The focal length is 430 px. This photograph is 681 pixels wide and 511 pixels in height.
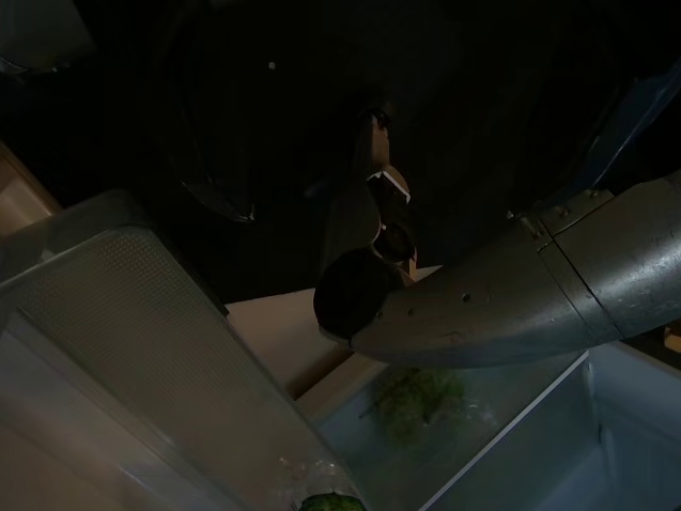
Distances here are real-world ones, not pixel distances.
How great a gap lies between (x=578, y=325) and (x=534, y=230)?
0.202ft

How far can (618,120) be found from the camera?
0.245 ft

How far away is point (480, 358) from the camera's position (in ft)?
0.976

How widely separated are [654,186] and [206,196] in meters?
0.229

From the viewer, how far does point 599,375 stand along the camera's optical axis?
2.059ft

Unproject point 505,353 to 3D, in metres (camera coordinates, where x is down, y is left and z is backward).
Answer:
(0.066, -0.112, -0.285)

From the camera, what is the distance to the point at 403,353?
0.327 metres

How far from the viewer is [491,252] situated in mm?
285

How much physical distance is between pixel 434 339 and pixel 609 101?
24.9 cm

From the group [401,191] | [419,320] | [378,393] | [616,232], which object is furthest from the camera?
[378,393]

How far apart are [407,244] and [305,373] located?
1.211 feet

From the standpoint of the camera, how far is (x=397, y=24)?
0.579 metres

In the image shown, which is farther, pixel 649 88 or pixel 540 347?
pixel 540 347

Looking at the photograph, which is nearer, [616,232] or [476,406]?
[616,232]

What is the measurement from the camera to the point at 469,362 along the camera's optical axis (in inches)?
12.11

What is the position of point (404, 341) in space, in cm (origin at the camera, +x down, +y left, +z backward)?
(6.5, -4.9, -32.2)

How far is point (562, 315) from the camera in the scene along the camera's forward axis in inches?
9.70

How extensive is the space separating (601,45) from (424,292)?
0.259 meters

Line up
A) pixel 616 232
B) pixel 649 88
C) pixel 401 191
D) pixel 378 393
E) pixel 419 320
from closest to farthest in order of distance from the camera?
pixel 649 88
pixel 616 232
pixel 419 320
pixel 401 191
pixel 378 393

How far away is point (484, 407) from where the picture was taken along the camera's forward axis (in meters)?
0.623

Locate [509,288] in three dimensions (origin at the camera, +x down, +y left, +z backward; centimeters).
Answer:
(2.0, -10.6, -26.5)

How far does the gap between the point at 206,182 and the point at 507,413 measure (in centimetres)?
62.6

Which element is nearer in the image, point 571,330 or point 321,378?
point 571,330
